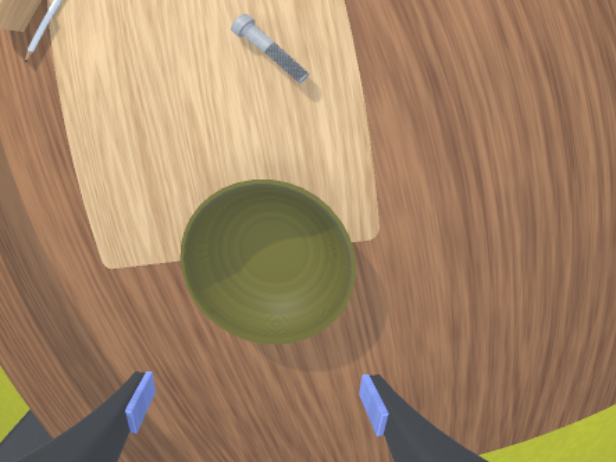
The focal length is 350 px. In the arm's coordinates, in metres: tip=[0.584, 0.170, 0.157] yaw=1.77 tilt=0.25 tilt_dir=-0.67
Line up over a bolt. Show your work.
Bolt: pixel (269, 46)
Where the gripper would land: (305, 224)
Error right in the image ≈ -0.031 m
Error up in the image ≈ 0.141 m
Image right, in the arm's axes = (cos(yaw), sin(yaw)) = (cos(1.77), sin(1.77)) = (-0.198, 0.980)
Image up, in the arm's axes = (-sin(yaw), cos(yaw)) = (-0.980, -0.198)
Move = error right × image right + error up × image up = -0.031 × (-0.198, 0.980) + 0.141 × (-0.980, -0.198) = (-0.132, -0.058) m
New position = tip + move = (0.584, 0.170) + (-0.132, -0.058) = (0.452, 0.112) m
Length of the move = √((-0.132)² + (-0.058)²) = 0.144 m
Lined up already (within 0.02 m)? 0.144 ≥ 0.02, so no
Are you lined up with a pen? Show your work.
Pen: pixel (42, 27)
Where the gripper would land: (305, 224)
Error right in the image ≈ -0.267 m
Error up in the image ≈ 0.203 m
Image right, in the arm's axes = (cos(yaw), sin(yaw)) = (cos(1.77), sin(1.77)) = (-0.198, 0.980)
Image up, in the arm's axes = (-sin(yaw), cos(yaw)) = (-0.980, -0.198)
Move = error right × image right + error up × image up = -0.267 × (-0.198, 0.980) + 0.203 × (-0.980, -0.198) = (-0.146, -0.302) m
New position = tip + move = (0.584, 0.170) + (-0.146, -0.302) = (0.438, -0.132) m
Length of the move = √((-0.146)² + (-0.302)²) = 0.335 m
Lined up (within 0.02 m)? 0.335 ≥ 0.02, so no
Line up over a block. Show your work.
Block: pixel (6, 13)
Where the gripper would land: (305, 224)
Error right in the image ≈ -0.294 m
Error up in the image ≈ 0.223 m
Image right, in the arm's axes = (cos(yaw), sin(yaw)) = (cos(1.77), sin(1.77)) = (-0.198, 0.980)
Image up, in the arm's axes = (-sin(yaw), cos(yaw)) = (-0.980, -0.198)
Move = error right × image right + error up × image up = -0.294 × (-0.198, 0.980) + 0.223 × (-0.980, -0.198) = (-0.160, -0.332) m
New position = tip + move = (0.584, 0.170) + (-0.160, -0.332) = (0.424, -0.162) m
Length of the move = √((-0.160)² + (-0.332)²) = 0.369 m
Lined up already (within 0.02 m)? 0.369 ≥ 0.02, so no
